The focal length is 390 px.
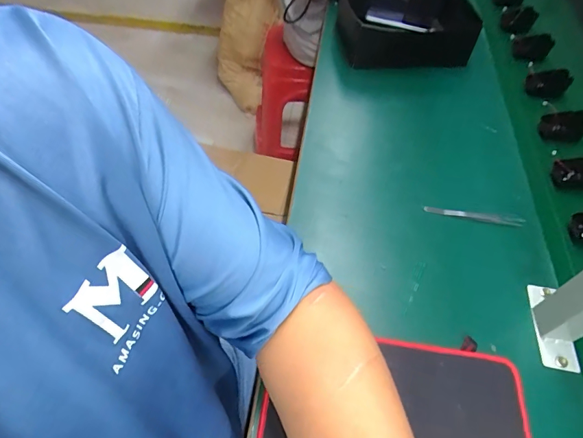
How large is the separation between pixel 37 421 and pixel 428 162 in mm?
660

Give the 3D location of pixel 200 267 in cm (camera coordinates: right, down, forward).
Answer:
(-6.3, 3.3, 26.6)

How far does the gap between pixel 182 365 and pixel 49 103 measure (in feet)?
0.65

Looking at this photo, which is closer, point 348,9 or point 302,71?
point 348,9

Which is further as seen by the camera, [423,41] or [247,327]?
[423,41]

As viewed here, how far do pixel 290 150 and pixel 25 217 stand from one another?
113.7 centimetres

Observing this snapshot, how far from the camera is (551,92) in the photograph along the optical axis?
0.69 meters

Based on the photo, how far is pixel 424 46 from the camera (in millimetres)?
689

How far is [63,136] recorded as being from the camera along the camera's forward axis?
0.635ft

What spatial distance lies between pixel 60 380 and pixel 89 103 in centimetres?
14.3

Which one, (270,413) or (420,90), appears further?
(420,90)

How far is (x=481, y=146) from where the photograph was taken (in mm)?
643

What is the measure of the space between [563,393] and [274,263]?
0.35 metres

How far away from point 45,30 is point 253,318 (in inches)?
8.58

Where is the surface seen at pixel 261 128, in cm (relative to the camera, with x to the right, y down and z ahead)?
(-10.4, -31.6, 134.2)

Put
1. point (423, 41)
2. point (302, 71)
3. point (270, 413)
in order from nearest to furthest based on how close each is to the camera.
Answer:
1. point (270, 413)
2. point (423, 41)
3. point (302, 71)

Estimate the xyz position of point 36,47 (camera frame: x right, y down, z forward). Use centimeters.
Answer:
(-12.7, -8.5, 19.2)

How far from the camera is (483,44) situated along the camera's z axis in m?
0.66

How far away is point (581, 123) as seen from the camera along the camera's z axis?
0.61 m

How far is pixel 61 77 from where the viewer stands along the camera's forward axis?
19.3 cm

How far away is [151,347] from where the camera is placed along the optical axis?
0.26m

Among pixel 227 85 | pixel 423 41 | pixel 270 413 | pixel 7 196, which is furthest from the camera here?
pixel 227 85

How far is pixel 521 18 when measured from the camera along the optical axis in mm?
838
